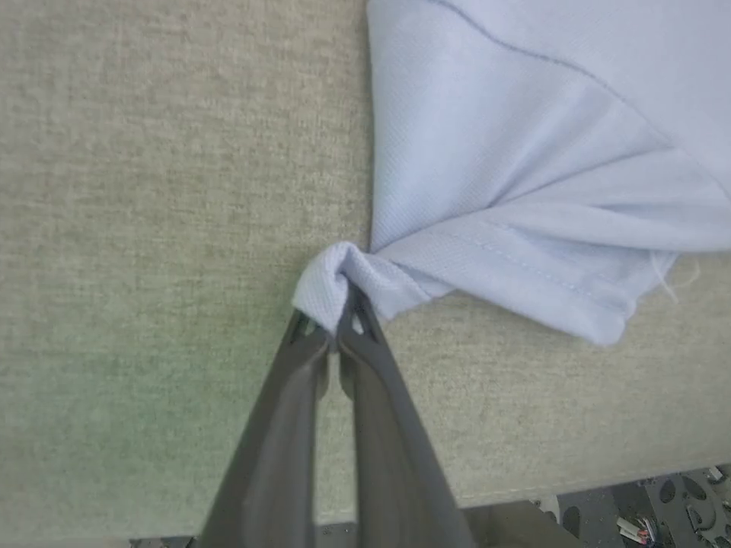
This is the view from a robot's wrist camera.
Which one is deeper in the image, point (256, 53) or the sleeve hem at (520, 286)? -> The sleeve hem at (520, 286).
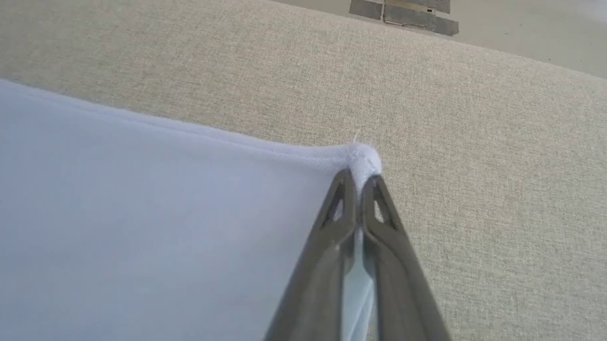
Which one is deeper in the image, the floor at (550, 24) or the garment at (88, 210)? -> The floor.
